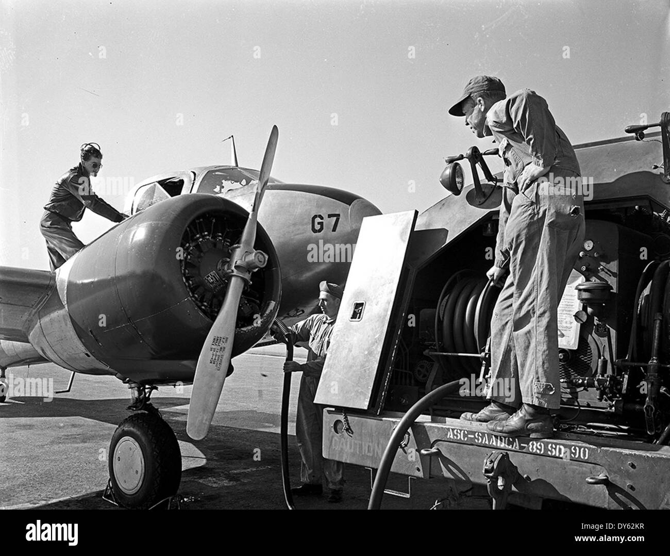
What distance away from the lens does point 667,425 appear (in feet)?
10.0

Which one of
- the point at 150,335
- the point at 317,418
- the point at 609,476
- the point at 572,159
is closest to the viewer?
the point at 609,476

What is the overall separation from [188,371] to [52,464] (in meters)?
2.85

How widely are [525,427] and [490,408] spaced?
343 mm

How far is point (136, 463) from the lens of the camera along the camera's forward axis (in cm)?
521

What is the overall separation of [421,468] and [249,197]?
507 centimetres

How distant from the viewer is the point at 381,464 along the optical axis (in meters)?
3.10

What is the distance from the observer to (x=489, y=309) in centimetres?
387

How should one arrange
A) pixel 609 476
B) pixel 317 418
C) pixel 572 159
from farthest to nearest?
pixel 317 418
pixel 572 159
pixel 609 476

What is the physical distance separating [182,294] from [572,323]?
115 inches

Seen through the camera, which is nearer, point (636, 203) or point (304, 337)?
point (636, 203)

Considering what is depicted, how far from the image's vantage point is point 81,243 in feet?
21.8

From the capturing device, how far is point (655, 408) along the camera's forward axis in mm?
3086

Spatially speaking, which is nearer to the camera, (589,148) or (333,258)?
(589,148)

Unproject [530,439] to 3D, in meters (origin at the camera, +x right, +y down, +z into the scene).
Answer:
(0.89, 0.74, 2.89)

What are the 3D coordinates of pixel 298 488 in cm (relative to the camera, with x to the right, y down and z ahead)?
(-35, 200, 602)

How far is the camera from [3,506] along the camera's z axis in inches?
209

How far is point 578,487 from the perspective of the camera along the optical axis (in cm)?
270

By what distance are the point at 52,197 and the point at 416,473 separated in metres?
5.17

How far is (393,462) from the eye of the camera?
3.27m

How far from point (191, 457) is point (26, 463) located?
180 centimetres

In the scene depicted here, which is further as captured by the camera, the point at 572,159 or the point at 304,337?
the point at 304,337

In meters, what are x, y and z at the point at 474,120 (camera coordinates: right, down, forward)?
(0.81, -0.91, 3.66)
